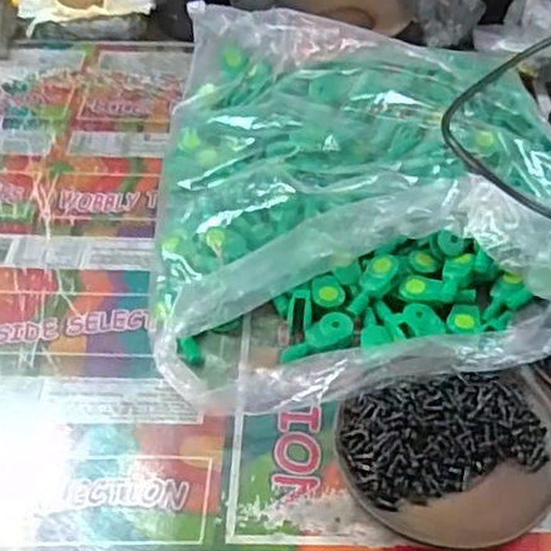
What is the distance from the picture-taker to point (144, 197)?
0.519 metres

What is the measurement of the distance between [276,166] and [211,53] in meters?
0.125

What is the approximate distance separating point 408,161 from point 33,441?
282 millimetres

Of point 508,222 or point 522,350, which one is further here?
point 508,222

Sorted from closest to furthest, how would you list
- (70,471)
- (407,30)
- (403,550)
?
(403,550), (70,471), (407,30)

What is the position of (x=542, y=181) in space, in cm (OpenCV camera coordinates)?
(17.2, -6.1, 45.9)

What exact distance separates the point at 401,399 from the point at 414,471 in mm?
37

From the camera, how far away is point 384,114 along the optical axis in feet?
1.679

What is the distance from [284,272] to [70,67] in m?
0.327

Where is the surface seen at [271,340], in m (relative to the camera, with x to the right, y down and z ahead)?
(-0.002, 0.039, 0.427)

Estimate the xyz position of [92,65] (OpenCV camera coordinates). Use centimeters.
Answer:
(-15.2, -17.5, 64.2)

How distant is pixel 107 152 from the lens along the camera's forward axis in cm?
55.9

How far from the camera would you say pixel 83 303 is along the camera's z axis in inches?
17.68

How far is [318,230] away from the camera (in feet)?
1.383

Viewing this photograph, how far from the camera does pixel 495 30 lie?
0.619 m

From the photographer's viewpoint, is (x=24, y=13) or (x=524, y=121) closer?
(x=524, y=121)

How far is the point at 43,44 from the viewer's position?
66.2 cm

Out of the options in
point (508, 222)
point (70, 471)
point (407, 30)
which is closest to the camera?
point (70, 471)

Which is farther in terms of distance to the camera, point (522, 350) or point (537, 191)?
point (537, 191)

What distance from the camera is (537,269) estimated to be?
0.417 metres

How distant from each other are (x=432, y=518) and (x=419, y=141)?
0.260m

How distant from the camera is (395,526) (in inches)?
13.02

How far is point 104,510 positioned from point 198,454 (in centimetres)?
5.2
